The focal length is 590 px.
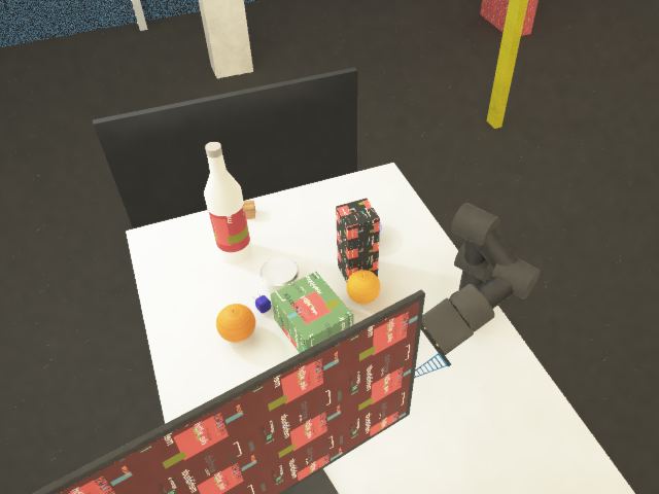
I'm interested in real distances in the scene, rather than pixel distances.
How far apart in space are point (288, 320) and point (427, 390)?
298 millimetres

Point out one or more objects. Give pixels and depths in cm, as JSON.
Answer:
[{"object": "can", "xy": [278, 274], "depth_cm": 128.8}, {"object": "box", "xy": [309, 312], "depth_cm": 115.1}, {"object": "bottle", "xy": [227, 210], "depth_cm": 124.2}]

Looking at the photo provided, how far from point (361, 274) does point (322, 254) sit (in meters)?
0.163

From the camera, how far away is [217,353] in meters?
1.194

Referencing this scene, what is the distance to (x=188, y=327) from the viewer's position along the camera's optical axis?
48.86 inches

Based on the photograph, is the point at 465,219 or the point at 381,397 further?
the point at 465,219

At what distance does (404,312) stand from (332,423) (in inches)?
8.04

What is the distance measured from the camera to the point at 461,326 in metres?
0.971

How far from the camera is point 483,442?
40.92 inches

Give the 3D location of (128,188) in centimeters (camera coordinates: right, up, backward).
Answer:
(-56.7, 16.4, -171.3)

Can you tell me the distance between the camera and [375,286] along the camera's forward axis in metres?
1.228

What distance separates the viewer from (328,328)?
112.6 centimetres

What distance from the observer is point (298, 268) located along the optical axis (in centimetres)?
130.2

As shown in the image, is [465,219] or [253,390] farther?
[465,219]

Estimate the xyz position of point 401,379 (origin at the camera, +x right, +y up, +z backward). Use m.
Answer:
(0.103, -0.191, -0.849)

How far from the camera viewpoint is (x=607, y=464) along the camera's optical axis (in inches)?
39.35

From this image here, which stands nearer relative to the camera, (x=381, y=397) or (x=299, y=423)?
(x=299, y=423)

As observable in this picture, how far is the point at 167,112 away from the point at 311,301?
74.0 centimetres
